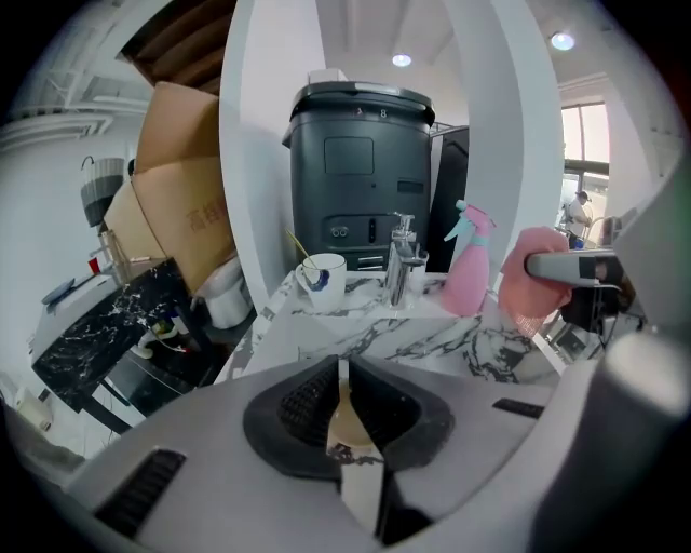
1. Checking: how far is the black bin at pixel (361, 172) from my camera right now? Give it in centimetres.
approx. 47.9 cm
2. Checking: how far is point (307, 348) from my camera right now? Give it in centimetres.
approx. 34.3 cm
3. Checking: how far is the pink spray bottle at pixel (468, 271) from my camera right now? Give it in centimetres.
approx. 25.8 cm
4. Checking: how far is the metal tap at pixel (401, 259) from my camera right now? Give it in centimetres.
approx. 26.0 cm
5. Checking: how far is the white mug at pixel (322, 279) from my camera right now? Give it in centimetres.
approx. 26.2 cm
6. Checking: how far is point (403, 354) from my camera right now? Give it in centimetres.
approx. 33.5 cm
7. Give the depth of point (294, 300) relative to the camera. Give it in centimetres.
approx. 31.6 cm
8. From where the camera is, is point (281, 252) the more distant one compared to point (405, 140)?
yes
